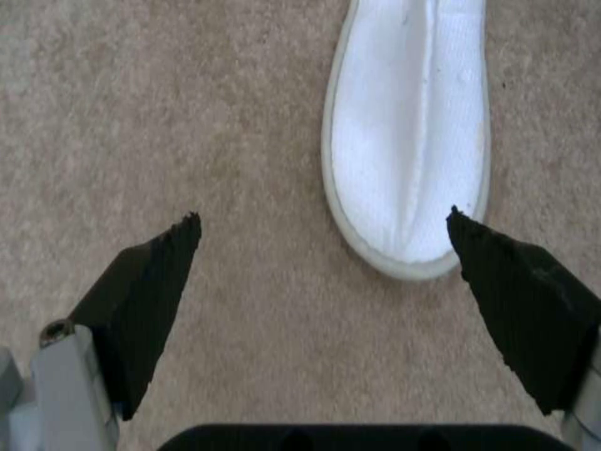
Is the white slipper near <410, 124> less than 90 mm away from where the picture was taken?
No.
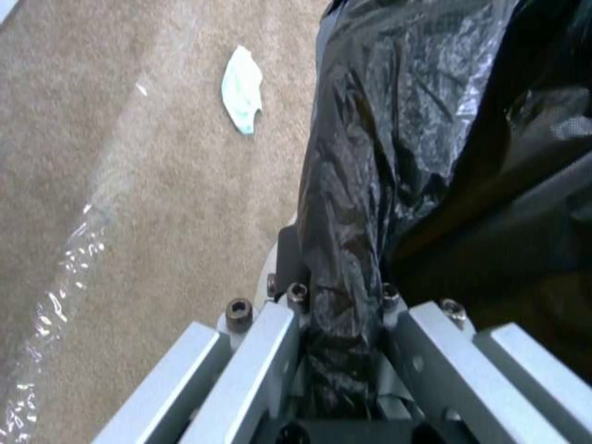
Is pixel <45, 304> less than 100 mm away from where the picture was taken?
No.
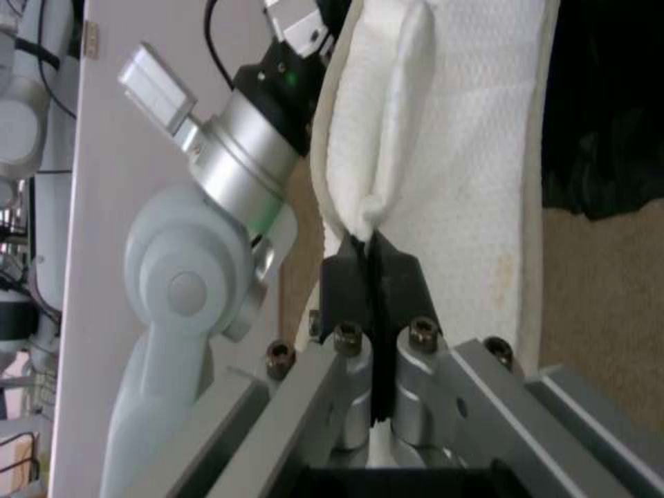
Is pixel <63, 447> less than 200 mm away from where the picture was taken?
No.
